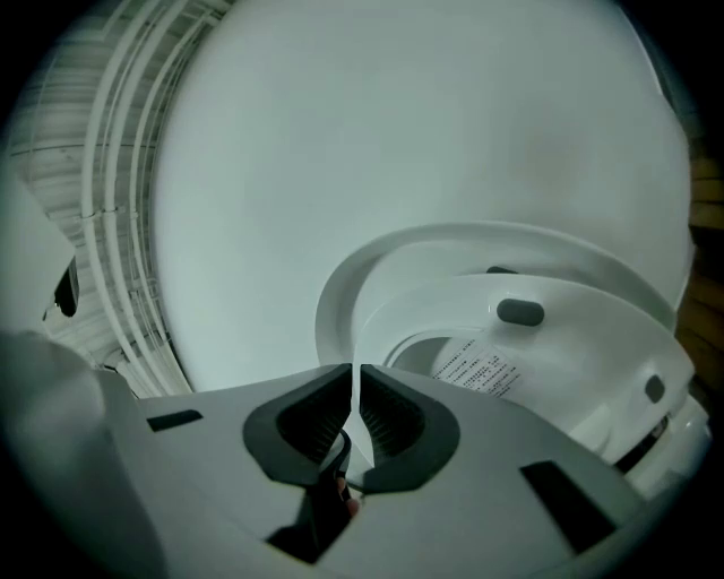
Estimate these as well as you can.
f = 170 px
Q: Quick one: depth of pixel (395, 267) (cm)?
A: I'd estimate 21.3 cm.
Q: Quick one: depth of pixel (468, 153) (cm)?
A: I'd estimate 15.0 cm.
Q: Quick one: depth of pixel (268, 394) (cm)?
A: I'd estimate 6.5 cm.
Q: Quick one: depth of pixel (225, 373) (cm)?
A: I'd estimate 52.1 cm.
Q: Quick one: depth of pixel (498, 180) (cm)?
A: I'd estimate 14.7 cm.
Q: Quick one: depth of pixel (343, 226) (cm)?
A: I'd estimate 22.6 cm.
